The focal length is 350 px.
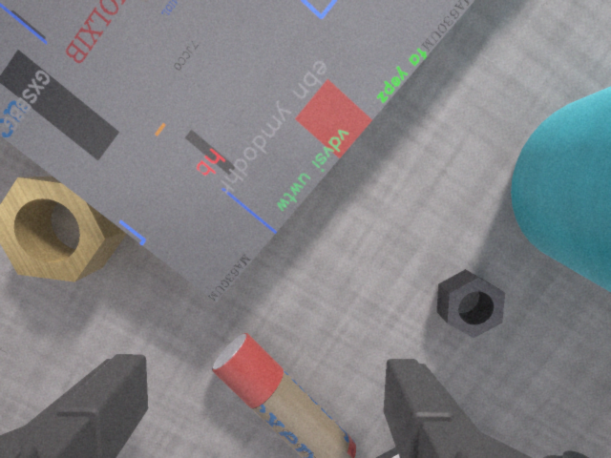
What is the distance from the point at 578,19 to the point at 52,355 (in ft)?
0.601

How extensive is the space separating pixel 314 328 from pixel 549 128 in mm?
86

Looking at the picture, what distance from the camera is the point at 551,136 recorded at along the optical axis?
89 mm

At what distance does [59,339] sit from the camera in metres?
0.110

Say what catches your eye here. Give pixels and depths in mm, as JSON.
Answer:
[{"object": "battery", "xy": [281, 401], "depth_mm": 100}, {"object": "nut", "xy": [479, 313], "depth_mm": 106}]

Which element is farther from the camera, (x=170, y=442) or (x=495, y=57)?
(x=170, y=442)

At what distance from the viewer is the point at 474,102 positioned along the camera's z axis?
3.89 inches

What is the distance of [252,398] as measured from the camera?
9.9cm

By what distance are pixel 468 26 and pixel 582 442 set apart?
139mm

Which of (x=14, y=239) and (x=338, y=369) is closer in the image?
(x=14, y=239)

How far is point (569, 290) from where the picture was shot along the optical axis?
4.30 inches

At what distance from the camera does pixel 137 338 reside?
11.0cm

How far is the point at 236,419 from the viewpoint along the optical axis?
116 millimetres

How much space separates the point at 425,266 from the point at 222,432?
0.282ft

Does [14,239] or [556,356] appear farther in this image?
[556,356]

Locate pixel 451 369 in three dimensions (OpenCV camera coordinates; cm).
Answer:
(4.7, 4.6, 11.3)

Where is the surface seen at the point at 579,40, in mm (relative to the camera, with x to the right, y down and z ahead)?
(75, -52, 96)

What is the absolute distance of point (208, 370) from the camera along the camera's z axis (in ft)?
0.369
